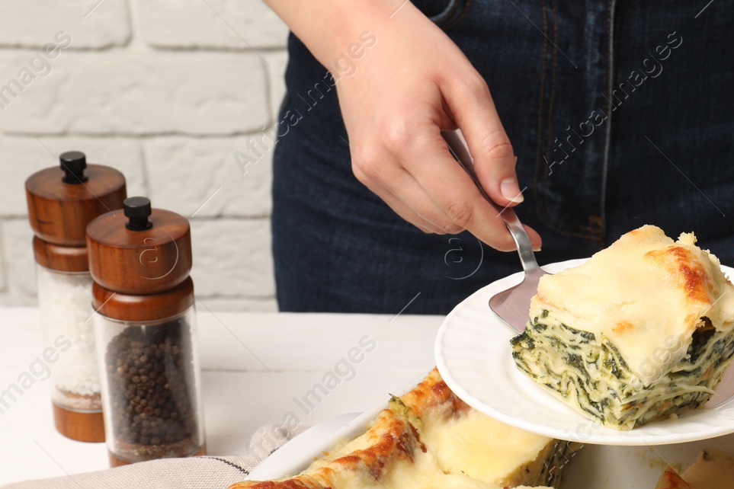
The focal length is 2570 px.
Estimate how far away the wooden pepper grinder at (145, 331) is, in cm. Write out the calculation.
Edges: (135, 196), (160, 458)
Real size ~ 13.7 cm
Size in the image = sqrt((160 - 135)**2 + (458 - 196)**2) = 263 px
Depth = focal length * real size / size in the image = 2570 * 13.7 / 263 = 133.9 cm
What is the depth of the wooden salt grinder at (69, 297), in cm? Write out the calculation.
Edges: (75, 151), (75, 440)
Real size ~ 15.5 cm
Size in the image = 440 - 151 = 289 px
Depth = focal length * real size / size in the image = 2570 * 15.5 / 289 = 137.8 cm
